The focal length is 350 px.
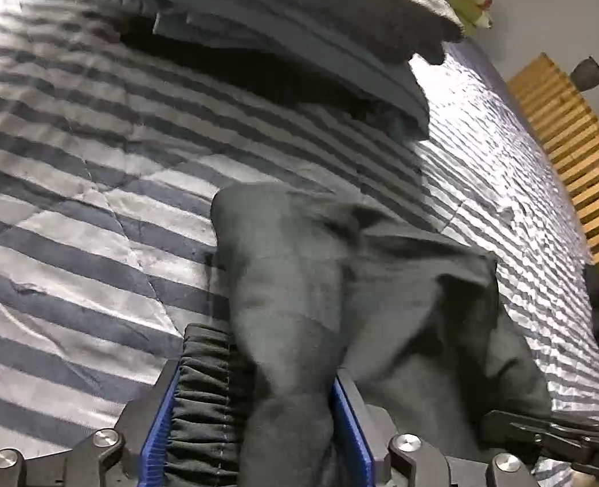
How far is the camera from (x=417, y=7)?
0.658ft

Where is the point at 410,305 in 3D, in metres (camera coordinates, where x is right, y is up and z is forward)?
(0.053, -0.028, 0.160)

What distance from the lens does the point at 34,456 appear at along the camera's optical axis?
79 millimetres

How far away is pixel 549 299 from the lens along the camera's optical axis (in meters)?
0.396

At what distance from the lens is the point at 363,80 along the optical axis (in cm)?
23.7

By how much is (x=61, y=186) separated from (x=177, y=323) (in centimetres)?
8.0

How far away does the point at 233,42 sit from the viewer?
19.4cm

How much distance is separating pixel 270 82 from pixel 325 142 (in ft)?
0.192

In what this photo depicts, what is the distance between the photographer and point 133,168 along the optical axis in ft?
0.494

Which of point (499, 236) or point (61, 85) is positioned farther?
point (499, 236)

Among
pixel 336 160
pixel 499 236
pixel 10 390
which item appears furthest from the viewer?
pixel 499 236

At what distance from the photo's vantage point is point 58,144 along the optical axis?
13.4cm

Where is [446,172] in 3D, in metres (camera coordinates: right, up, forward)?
(0.151, 0.074, 0.335)

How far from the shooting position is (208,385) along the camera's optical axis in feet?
0.356

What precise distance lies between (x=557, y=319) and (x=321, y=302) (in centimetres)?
45.6

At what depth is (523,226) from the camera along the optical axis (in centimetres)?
42.2

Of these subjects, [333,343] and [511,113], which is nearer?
[333,343]

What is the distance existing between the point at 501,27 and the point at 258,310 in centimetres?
199.1

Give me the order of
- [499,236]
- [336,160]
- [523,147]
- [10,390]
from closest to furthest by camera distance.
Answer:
[10,390] → [336,160] → [499,236] → [523,147]

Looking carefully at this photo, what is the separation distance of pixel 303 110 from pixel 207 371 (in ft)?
0.634

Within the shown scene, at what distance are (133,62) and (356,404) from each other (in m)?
0.216

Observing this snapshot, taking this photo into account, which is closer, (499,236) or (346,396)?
(346,396)

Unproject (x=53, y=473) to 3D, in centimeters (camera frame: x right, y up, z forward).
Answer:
(-5.6, -5.2, 5.3)
